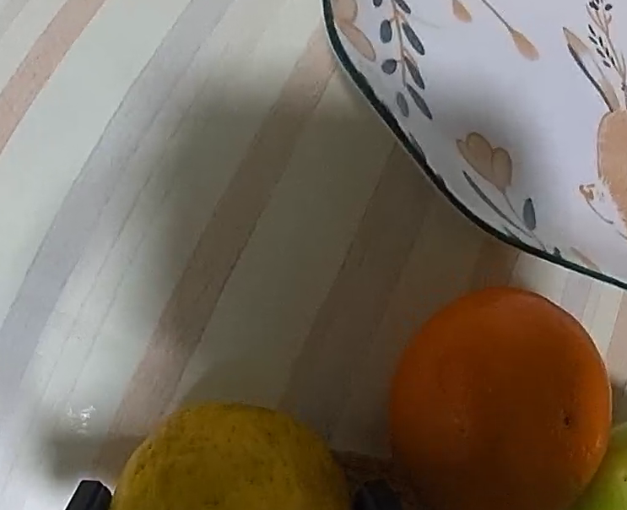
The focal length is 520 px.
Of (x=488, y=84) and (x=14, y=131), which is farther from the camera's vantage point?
(x=488, y=84)

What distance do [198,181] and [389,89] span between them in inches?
2.41

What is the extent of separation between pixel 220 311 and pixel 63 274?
0.152ft

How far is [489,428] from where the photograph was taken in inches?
4.05

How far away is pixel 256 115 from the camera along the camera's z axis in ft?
0.510

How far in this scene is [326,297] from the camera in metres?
0.149

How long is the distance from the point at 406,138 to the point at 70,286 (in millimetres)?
99

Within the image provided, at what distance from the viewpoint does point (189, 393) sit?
0.444 ft

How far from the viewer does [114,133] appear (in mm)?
146

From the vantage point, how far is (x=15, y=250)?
5.23 inches

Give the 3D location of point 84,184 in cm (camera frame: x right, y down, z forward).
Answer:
(-6.6, -2.3, 14.1)

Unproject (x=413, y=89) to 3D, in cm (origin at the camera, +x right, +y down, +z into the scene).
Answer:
(3.2, -5.2, 15.6)

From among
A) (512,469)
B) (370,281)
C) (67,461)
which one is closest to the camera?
(512,469)

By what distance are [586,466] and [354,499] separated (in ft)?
0.193

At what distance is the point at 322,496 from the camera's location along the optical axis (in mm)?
95

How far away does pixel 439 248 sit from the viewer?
159mm

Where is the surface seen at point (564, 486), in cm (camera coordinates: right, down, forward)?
(6.2, 5.1, 10.4)

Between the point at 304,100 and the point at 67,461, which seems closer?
the point at 67,461

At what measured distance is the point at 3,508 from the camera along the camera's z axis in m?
0.117

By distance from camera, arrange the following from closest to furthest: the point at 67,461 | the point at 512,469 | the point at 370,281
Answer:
the point at 512,469 < the point at 67,461 < the point at 370,281

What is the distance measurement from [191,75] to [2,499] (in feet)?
0.465

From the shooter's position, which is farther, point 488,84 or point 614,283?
point 488,84

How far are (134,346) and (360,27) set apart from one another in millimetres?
114
